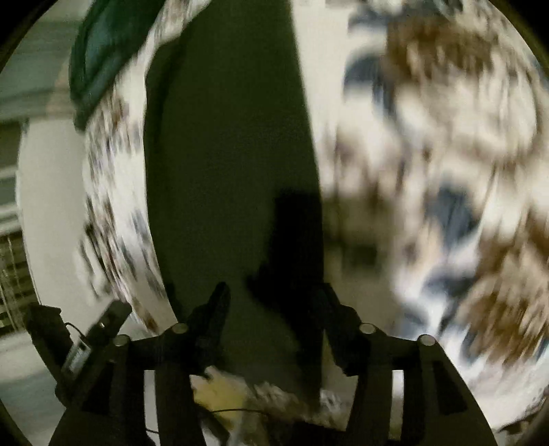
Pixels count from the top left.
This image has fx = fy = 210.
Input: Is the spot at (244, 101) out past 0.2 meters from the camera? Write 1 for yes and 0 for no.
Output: 0
